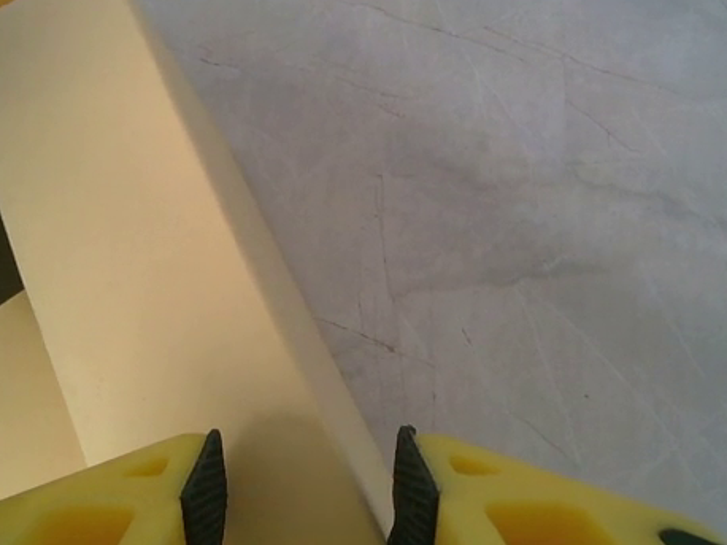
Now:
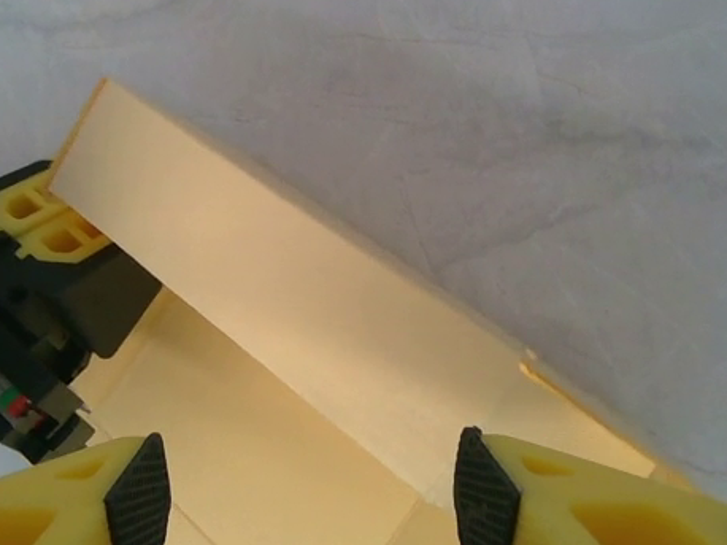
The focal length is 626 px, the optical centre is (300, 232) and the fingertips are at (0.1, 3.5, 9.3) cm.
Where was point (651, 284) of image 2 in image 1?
[646, 375]
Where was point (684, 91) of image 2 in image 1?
[726, 165]
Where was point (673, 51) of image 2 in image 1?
[722, 120]
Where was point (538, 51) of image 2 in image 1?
[572, 79]
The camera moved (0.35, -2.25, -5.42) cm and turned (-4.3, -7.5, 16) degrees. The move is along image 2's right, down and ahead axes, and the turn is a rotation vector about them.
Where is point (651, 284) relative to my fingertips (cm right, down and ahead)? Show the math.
Match in image 1: (646, 375)
Lens distortion: small
Corrected for the turn = (646, 375) rotated by (4.3, 7.5, -16) degrees = (780, 217)
Shift in x = 780 - 651 = 129 px
Pixels from centre = 780 - 300 = 480 px
Depth = (focal length × move right - pixels from centre × move ahead) / shift = (626 × 0.35 - 480 × (-5.42)) / 129 = (219.1 - (-2601.6)) / 129 = 2820.7 / 129 = 21.9 cm
Right of the camera = (x - centre x) × depth / focal length = (651 - 300) × 21.9 / 626 = 12.3 cm
Down from the camera = (y - centre y) × depth / focal length = (284 - 232) × 21.9 / 626 = 1.8 cm
From the fingertips = (right, down, depth) - fingertips = (12.3, 1.8, 21.9) - (0.1, 3.5, 9.3) = (12.2, -1.7, 12.6) cm
Is that point where the fingertips would close? no
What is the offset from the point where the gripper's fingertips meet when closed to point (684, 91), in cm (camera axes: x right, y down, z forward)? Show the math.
Match in image 1: (726, 165)
Lens distortion: small
Corrected for the turn = (726, 165) rotated by (4.3, 7.5, -16) degrees = (819, -34)
Shift in x = 819 - 684 = 135 px
Pixels from centre = 819 - 300 = 519 px
Depth = (focal length × move right - pixels from centre × move ahead) / shift = (626 × 0.35 - 519 × (-5.42)) / 135 = (219.1 - (-2812.98)) / 135 = 3032.08 / 135 = 22.5 cm
Right of the camera ≈ 14.0 cm
Down from the camera ≈ -5.1 cm
From the fingertips = (right, down, depth) - fingertips = (14.0, -5.1, 22.5) - (0.1, 3.5, 9.3) = (13.9, -8.6, 13.2) cm
Is that point where the fingertips would close? no
